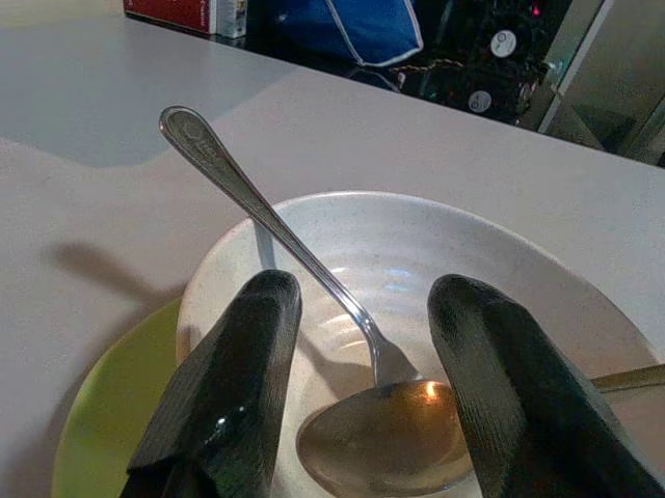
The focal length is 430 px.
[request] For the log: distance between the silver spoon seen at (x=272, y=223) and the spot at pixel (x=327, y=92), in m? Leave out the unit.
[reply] 0.433
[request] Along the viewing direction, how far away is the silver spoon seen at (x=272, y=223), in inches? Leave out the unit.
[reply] 6.3
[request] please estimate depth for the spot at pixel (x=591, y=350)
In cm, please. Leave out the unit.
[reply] 16.9
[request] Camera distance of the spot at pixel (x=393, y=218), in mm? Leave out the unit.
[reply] 203
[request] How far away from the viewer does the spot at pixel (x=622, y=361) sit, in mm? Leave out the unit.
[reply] 160
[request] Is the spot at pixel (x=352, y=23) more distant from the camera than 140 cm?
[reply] nope
